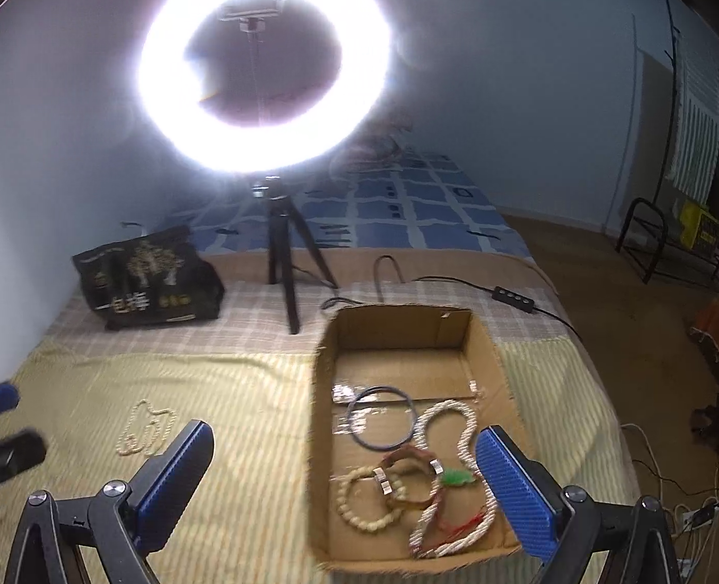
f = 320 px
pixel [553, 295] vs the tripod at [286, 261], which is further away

pixel [553, 295]

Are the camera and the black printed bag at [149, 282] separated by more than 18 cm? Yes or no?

Yes

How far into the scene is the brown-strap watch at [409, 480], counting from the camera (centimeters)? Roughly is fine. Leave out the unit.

25

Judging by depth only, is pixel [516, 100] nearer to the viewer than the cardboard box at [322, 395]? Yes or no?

No

